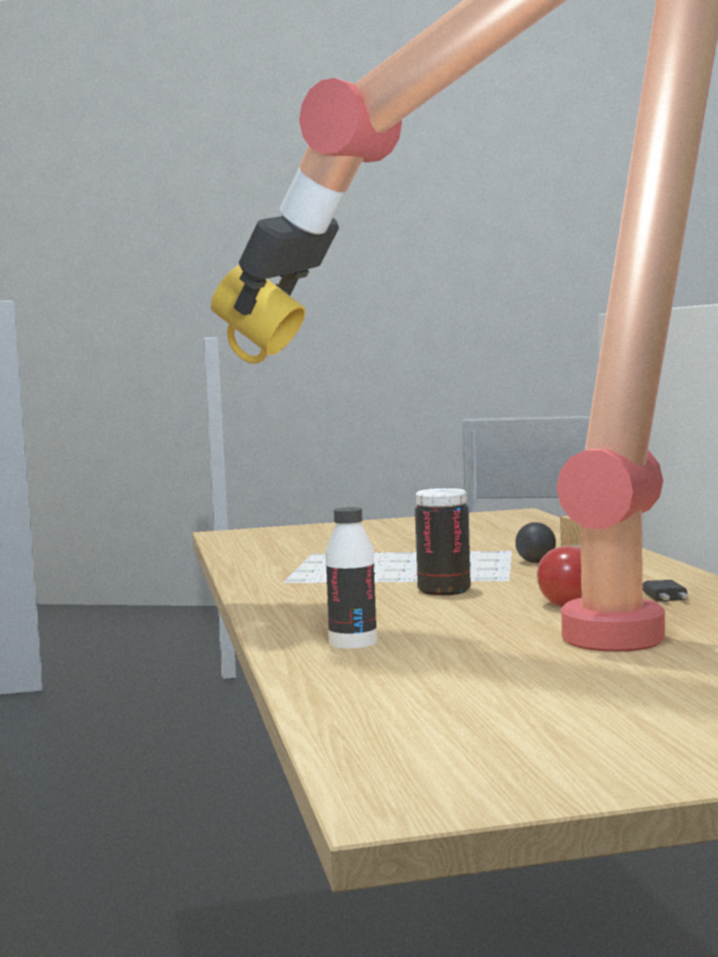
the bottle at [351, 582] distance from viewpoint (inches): 46.2
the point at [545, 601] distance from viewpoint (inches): 53.5
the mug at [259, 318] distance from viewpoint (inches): 53.0
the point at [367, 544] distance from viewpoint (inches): 46.6
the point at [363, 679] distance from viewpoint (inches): 42.1
